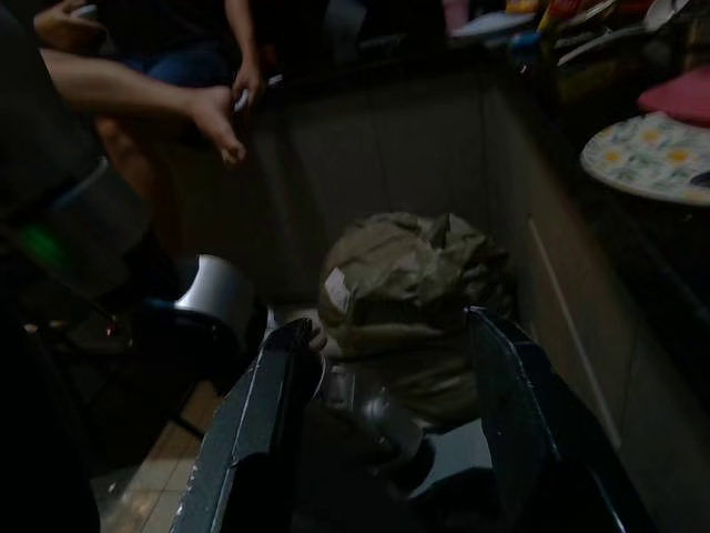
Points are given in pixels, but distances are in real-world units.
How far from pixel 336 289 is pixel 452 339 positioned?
10.57 inches

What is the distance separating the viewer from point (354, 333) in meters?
0.967

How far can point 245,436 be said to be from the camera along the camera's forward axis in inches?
2.70

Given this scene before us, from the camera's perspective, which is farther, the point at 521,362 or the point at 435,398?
the point at 435,398

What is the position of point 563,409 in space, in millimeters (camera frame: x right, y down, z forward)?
(34, 24, 73)

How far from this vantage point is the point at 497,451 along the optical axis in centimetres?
8.9

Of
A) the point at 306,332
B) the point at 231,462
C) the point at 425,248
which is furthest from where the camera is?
the point at 425,248

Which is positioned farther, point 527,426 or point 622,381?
point 622,381

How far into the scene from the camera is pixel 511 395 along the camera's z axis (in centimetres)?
8.4

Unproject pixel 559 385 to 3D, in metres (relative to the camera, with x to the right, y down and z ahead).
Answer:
(0.035, 0.022, 0.078)

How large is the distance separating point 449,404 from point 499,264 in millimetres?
319

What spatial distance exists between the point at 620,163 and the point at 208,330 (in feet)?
1.138

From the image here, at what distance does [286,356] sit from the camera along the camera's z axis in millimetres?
86

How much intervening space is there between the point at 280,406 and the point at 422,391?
96.3cm

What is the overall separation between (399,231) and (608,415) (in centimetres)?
62.7

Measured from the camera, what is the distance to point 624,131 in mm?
408

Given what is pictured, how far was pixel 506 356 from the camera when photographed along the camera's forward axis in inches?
3.44

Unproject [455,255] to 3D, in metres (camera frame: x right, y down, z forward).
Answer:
(0.203, -0.008, 0.923)

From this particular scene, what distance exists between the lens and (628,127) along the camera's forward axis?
0.415 metres

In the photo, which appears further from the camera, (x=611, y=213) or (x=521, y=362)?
(x=611, y=213)

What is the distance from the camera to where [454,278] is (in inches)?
35.22

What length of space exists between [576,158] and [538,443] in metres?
0.425

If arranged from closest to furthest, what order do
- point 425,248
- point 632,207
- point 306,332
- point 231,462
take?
point 231,462 → point 306,332 → point 632,207 → point 425,248
